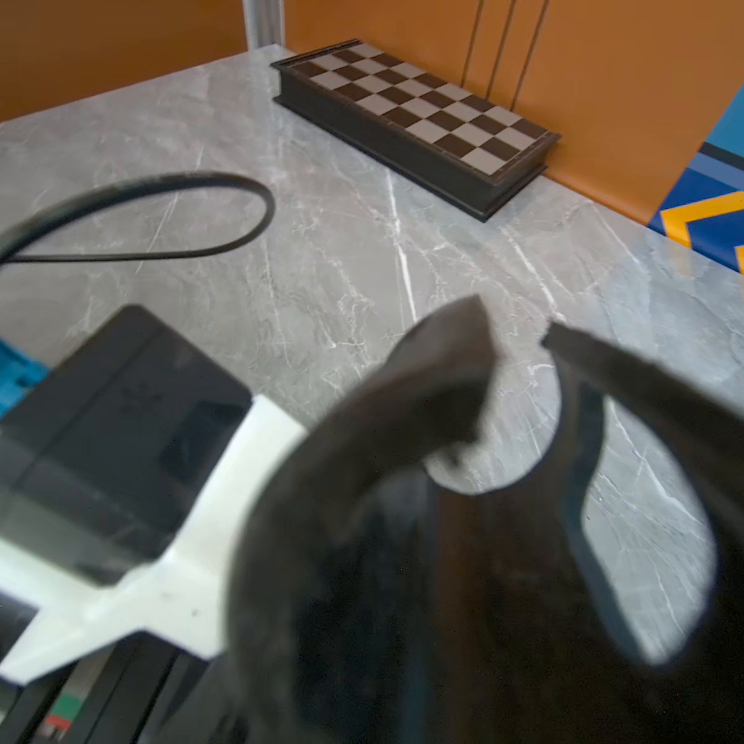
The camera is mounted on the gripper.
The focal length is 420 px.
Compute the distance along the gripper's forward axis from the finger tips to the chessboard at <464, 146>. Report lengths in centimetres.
Looks like 42.4 cm.
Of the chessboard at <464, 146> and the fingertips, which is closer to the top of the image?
The chessboard at <464, 146> is nearer the top of the image than the fingertips.
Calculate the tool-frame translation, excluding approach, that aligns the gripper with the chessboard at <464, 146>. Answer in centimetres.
Shift 8.1 cm right and 8.3 cm up.
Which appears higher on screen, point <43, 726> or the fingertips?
The fingertips are higher in the shot.
